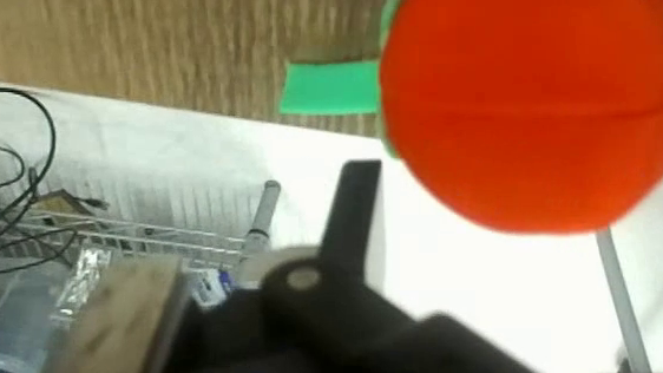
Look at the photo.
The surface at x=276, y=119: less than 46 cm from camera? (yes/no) yes
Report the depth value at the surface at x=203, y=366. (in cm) about 10.8 cm
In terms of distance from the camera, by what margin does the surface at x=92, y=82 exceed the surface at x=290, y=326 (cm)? about 8.0 cm
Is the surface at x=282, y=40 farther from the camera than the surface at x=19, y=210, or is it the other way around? the surface at x=19, y=210
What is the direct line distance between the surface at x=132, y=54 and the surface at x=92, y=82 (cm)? about 1.3 cm
